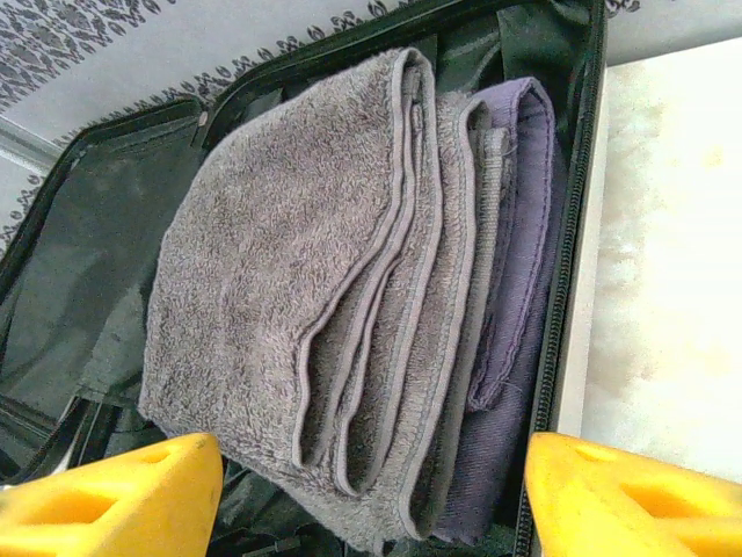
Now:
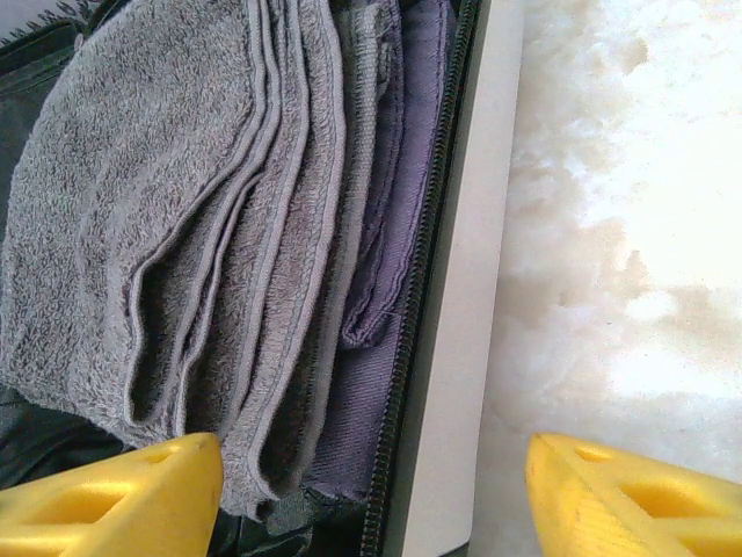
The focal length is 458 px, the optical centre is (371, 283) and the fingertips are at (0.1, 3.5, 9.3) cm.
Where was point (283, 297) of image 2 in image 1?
[422, 366]
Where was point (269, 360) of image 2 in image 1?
[409, 419]
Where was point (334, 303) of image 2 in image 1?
[461, 373]
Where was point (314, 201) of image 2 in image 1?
[447, 286]
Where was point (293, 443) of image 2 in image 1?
[425, 491]
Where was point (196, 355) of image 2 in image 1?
[353, 412]
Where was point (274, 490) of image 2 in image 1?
[418, 530]
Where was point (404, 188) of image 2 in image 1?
[514, 274]
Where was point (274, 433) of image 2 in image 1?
[418, 481]
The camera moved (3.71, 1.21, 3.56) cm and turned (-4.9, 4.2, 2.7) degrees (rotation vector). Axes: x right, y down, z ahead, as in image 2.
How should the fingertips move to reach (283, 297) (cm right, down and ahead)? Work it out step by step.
Match in image 1: (422, 366)
Lens distortion: small
Corrected for the turn = (422, 366) rotated by (4.9, -4.2, -2.7) degrees = (391, 324)
Parallax in x = 391 - 283 = 108 px
Pixels from centre = 391 - 371 = 20 px
Depth = (focal length * move right - pixels from centre * move ahead) / parallax = (458 * 3.71 - 20 * 3.56) / 108 = (1699.18 - 71.2) / 108 = 1627.98 / 108 = 15.1 cm
Right of the camera = (x - centre x) * depth / focal length = (283 - 371) * 15.1 / 458 = -2.9 cm
Down from the camera = (y - centre y) * depth / focal length = (297 - 283) * 15.1 / 458 = 0.5 cm
Offset = (right, down, depth) - fingertips = (-2.9, 0.5, 15.1) - (0.1, 3.5, 9.3) = (-3.0, -3.0, 5.8) cm
Between the fingers? no
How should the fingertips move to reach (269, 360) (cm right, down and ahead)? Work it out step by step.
Match in image 1: (409, 419)
Lens distortion: small
Corrected for the turn = (409, 419) rotated by (4.9, -4.2, -2.7) degrees = (380, 376)
Parallax in x = 380 - 269 = 111 px
Pixels from centre = 380 - 371 = 9 px
Depth = (focal length * move right - pixels from centre * move ahead) / parallax = (458 * 3.71 - 9 * 3.56) / 111 = (1699.18 - 32.04) / 111 = 1667.14 / 111 = 15.0 cm
Right of the camera = (x - centre x) * depth / focal length = (269 - 371) * 15.0 / 458 = -3.3 cm
Down from the camera = (y - centre y) * depth / focal length = (360 - 283) * 15.0 / 458 = 2.5 cm
Offset = (right, down, depth) - fingertips = (-3.3, 2.5, 15.0) - (0.1, 3.5, 9.3) = (-3.4, -1.0, 5.7) cm
Between the fingers? no
